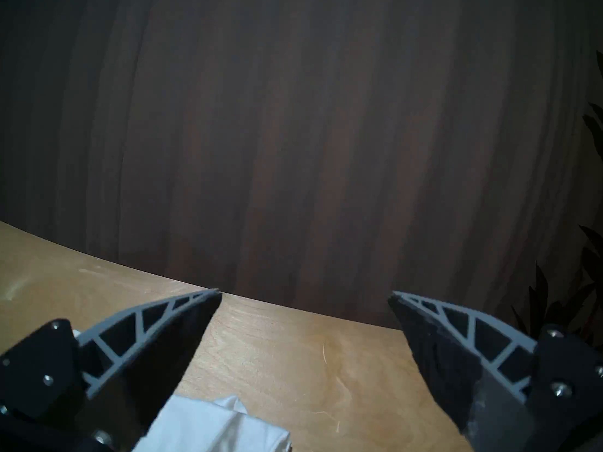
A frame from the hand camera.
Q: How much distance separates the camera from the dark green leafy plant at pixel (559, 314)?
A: 68.4 cm
